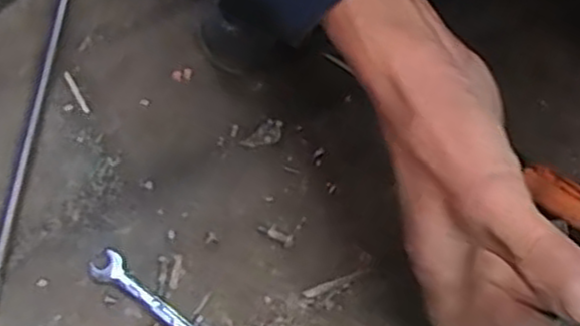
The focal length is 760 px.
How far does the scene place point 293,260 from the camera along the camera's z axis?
1.560ft

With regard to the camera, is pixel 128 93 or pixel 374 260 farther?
pixel 128 93

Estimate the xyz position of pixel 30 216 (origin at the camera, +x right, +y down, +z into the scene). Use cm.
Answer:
(-16.9, 3.5, 50.8)

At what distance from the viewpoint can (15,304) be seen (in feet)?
1.594

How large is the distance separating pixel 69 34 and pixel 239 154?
158 millimetres

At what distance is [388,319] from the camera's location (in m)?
0.453

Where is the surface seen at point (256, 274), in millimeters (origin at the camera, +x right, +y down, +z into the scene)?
(-21, 69, 476)

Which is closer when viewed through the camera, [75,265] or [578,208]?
[578,208]

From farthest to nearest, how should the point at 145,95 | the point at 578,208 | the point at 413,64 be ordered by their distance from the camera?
1. the point at 145,95
2. the point at 578,208
3. the point at 413,64

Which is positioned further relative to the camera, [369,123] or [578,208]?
[369,123]

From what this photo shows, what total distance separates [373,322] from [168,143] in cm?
18.3

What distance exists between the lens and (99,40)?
22.29 inches

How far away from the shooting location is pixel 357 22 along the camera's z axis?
326mm

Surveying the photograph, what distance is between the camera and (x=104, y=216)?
505mm

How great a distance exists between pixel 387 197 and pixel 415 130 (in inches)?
6.79

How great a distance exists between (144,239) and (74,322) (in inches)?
2.58

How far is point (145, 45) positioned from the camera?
56.2 cm

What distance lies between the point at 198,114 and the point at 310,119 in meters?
0.077

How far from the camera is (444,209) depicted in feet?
1.049

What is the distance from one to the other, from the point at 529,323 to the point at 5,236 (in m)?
0.328

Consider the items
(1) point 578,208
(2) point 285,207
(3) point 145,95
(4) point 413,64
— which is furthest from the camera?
(3) point 145,95

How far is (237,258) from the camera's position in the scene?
48.1 centimetres

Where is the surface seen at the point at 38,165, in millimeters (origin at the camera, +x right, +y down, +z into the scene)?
(-168, 2, 523)
